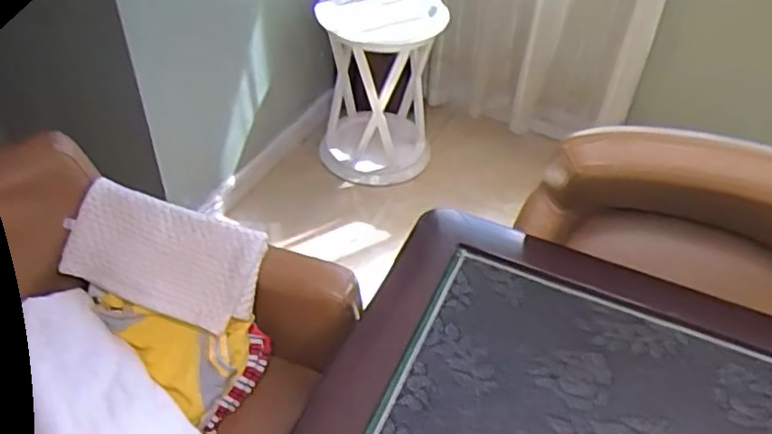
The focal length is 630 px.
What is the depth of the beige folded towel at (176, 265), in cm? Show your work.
Opposite edges: (69, 220), (254, 291)
Real size ≈ 33.2 cm
Size in the image = √((254 - 69)² + (291 - 220)²) = 198 px
Distance from the camera = focal length × real size / size in the image = 630 × 33.2 / 198 = 105.6 cm
